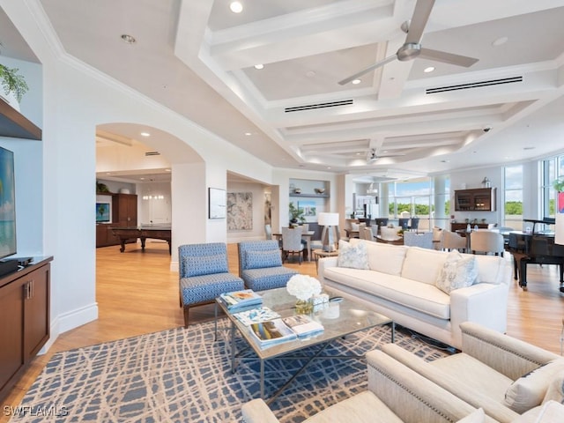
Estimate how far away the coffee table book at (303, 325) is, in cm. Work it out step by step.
Edge pixels: (282, 319), (324, 330)
True span ≈ 33.9 cm
Span in the image = sqrt((324 - 282)^2 + (330 - 319)^2) = 43 px
Focal length ≈ 260 px
Depth = focal length * true span / span in the image = 260 * 33.9 / 43 = 205.0 cm
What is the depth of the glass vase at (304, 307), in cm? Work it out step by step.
Edge pixels: (295, 306), (314, 306)
True span ≈ 17.2 cm
Span in the image = 314 - 295 = 19 px
Depth = focal length * true span / span in the image = 260 * 17.2 / 19 = 235.4 cm
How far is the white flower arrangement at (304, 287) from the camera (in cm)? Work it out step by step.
Edge pixels: (286, 287), (322, 288)
True span ≈ 32.7 cm
Span in the image = sqrt((322 - 286)^2 + (288 - 287)^2) = 36 px
Depth = focal length * true span / span in the image = 260 * 32.7 / 36 = 236.2 cm
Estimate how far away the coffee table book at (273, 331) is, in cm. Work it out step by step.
Edge pixels: (249, 326), (297, 338)
True span ≈ 35.6 cm
Span in the image = sqrt((297 - 249)^2 + (338 - 326)^2) = 49 px
Depth = focal length * true span / span in the image = 260 * 35.6 / 49 = 188.9 cm
